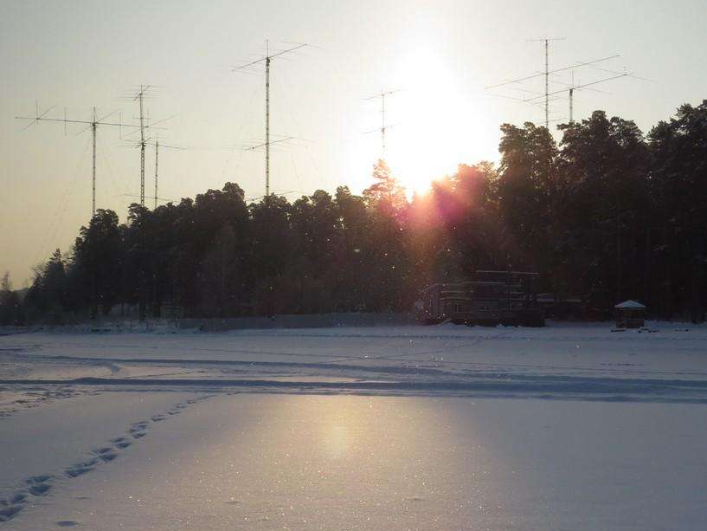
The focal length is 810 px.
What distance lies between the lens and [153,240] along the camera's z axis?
71.7m

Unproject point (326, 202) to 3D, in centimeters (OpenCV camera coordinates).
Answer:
(-259, -610, 7881)

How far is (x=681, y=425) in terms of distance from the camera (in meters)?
9.41

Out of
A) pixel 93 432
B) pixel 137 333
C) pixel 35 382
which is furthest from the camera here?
pixel 137 333

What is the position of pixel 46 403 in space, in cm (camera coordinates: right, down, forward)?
(-457, 205, 1206)

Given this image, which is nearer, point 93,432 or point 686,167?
point 93,432

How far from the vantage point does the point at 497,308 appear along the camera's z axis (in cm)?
4351

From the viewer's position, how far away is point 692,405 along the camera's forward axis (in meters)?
11.3

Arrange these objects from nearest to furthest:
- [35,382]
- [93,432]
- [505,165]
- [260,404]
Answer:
[93,432]
[260,404]
[35,382]
[505,165]

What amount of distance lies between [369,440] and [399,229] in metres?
52.8

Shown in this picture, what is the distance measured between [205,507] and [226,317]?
50.2 metres

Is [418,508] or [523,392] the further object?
[523,392]

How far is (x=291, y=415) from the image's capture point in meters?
10.8

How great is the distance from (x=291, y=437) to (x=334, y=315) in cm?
3793

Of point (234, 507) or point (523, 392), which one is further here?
point (523, 392)

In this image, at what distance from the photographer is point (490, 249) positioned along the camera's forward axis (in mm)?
55191

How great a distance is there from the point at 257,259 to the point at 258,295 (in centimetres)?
856

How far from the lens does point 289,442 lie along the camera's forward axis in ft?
28.2

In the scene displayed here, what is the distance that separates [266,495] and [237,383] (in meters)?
9.11

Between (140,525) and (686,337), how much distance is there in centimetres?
2981

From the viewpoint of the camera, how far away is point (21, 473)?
688 cm

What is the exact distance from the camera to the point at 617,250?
48596 mm

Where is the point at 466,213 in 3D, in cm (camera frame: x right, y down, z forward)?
(795, -362, 5644)
